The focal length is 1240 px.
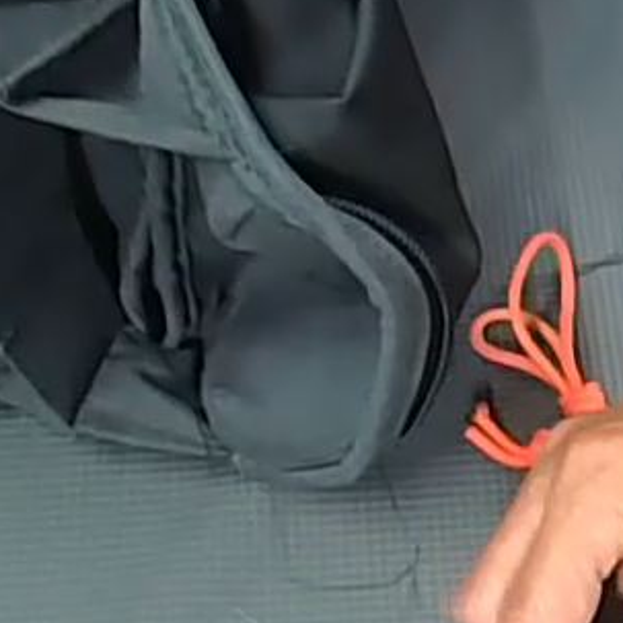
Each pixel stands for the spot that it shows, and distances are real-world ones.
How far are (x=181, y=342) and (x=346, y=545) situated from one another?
7.7 centimetres

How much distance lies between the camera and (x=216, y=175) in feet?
0.817

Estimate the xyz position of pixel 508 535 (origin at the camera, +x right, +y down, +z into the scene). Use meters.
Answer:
(0.047, 0.053, 0.290)

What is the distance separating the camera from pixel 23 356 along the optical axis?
1.102ft

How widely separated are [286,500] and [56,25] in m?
0.155

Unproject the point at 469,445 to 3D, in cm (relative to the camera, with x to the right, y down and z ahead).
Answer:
(4.7, 3.9, 36.3)

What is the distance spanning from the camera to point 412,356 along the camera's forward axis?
0.272 meters

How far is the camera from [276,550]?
0.351m

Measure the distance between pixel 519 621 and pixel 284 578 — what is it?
92mm

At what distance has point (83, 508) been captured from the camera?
35.3 centimetres

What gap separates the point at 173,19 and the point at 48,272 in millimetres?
116

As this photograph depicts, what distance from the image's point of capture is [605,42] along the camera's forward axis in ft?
1.555

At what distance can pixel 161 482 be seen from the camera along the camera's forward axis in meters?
0.354

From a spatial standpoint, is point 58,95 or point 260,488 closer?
point 58,95

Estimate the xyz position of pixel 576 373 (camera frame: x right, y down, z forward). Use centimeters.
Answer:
(8.0, 1.9, 37.1)

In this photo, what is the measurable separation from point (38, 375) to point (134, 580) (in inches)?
2.50

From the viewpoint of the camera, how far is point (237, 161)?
0.801 feet

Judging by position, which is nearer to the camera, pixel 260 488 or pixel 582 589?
pixel 582 589

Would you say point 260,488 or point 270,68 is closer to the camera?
point 270,68

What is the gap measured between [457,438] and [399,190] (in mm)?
126

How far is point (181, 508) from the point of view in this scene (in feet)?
1.160
